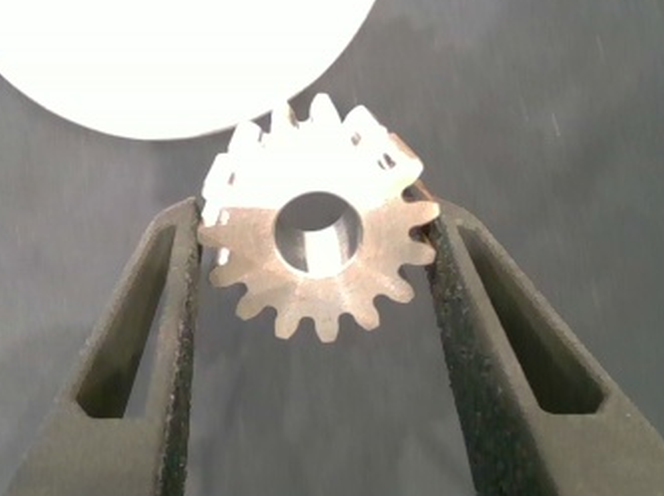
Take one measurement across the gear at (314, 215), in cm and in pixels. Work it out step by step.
True span ≈ 3.7 cm
Opposite edges: (278, 111), (349, 314)
Span in the image = √((349 − 278)² + (314 − 111)²) = 215 px
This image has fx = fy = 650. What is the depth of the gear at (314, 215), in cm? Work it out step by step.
Depth = focal length × true span ÷ span in the image = 650 × 3.7 ÷ 215 = 11.2 cm
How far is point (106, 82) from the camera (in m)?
0.189
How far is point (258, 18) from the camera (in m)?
0.182
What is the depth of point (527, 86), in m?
0.191
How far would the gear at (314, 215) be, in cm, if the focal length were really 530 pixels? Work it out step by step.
Depth = focal length × true span ÷ span in the image = 530 × 3.7 ÷ 215 = 9.1 cm
